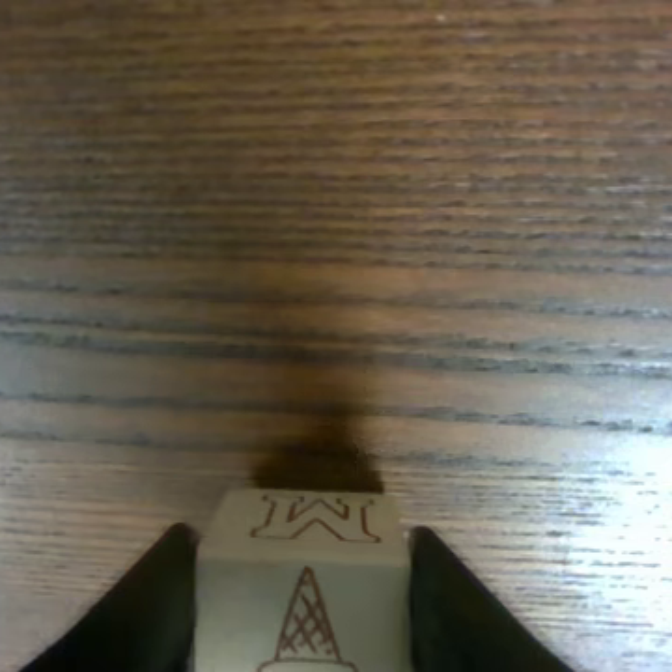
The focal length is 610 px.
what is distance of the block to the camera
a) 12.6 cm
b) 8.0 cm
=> b
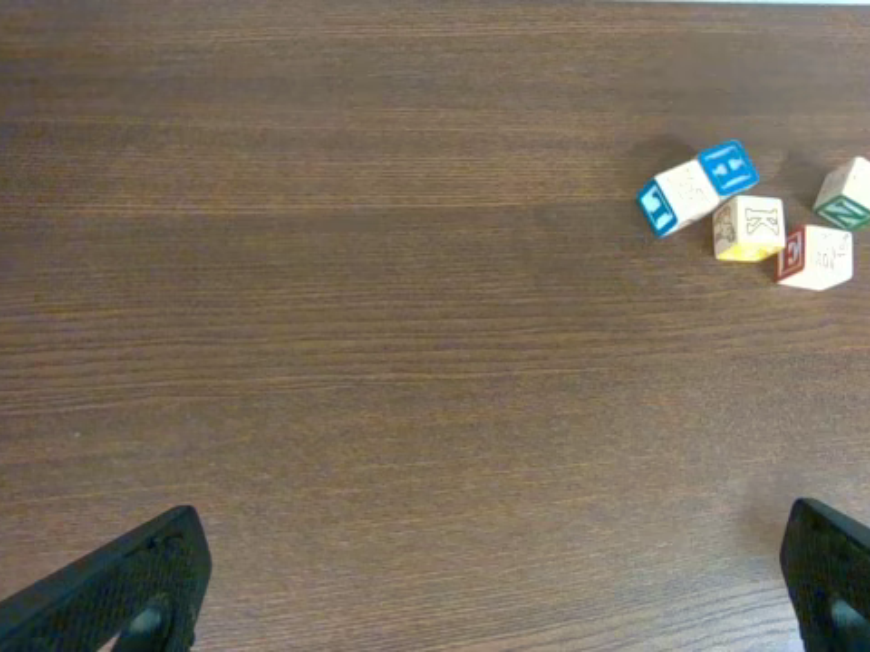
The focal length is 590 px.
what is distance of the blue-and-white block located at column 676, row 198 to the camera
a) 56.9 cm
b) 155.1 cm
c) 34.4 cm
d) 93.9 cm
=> c
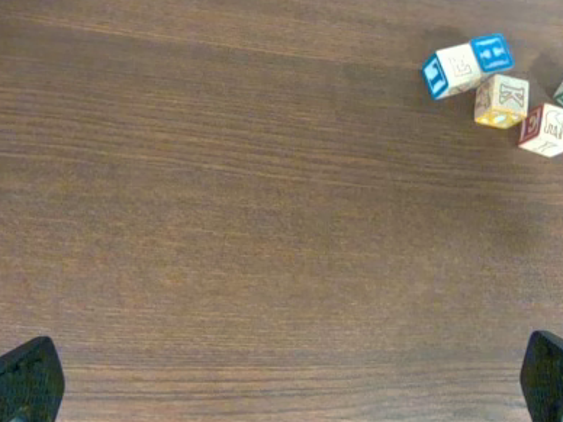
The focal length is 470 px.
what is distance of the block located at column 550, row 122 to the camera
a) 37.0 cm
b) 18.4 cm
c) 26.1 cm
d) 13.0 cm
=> a
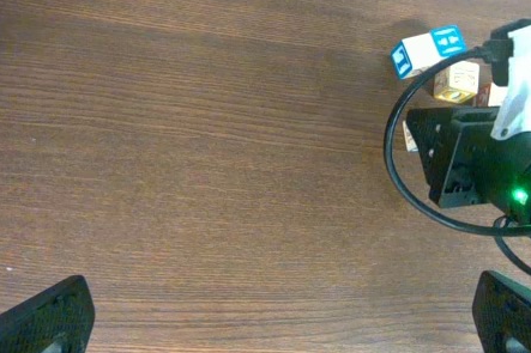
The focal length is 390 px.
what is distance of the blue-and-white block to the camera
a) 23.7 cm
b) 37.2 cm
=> b
